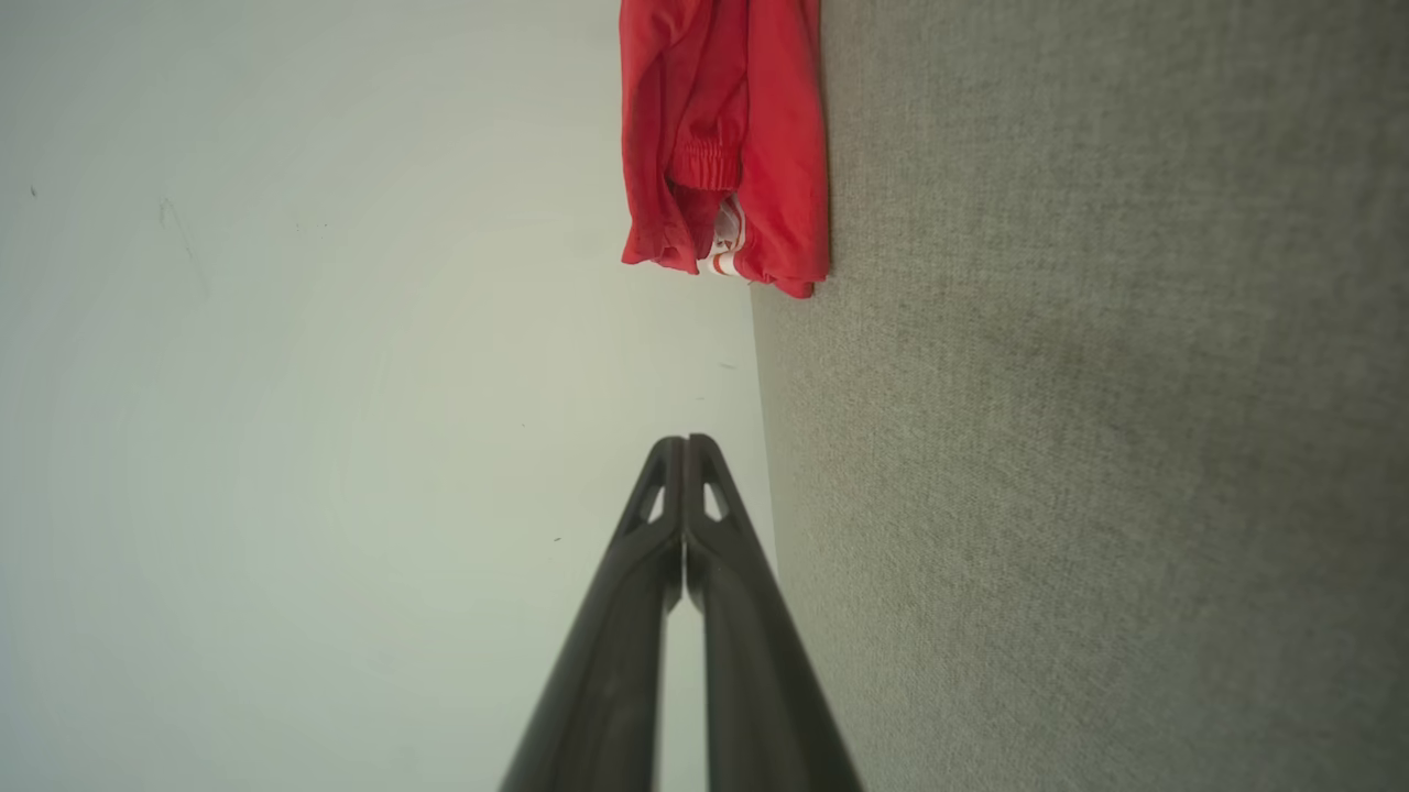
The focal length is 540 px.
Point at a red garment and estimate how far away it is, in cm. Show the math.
Location: (721, 102)
Edge pixels: (623, 150), (823, 147)
Apparent size = √((823 - 623)² + (150 - 147)²) = 200 px
Physical size ≈ 7.5 cm
Depth = focal length × physical size / apparent size = 540 × 7.5 / 200 = 20.2 cm
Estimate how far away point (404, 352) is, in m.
0.509
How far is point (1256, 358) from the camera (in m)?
0.078
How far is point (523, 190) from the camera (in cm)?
46.9
